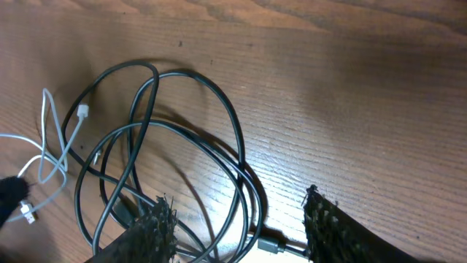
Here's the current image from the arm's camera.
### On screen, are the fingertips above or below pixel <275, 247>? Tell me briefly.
The fingertips appear above pixel <275, 247> in the photo.

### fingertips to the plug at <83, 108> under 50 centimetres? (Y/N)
Y

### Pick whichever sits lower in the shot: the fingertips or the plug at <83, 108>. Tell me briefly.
The fingertips are lower in the shot.

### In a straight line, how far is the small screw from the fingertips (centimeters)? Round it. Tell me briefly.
23 centimetres from the fingertips.

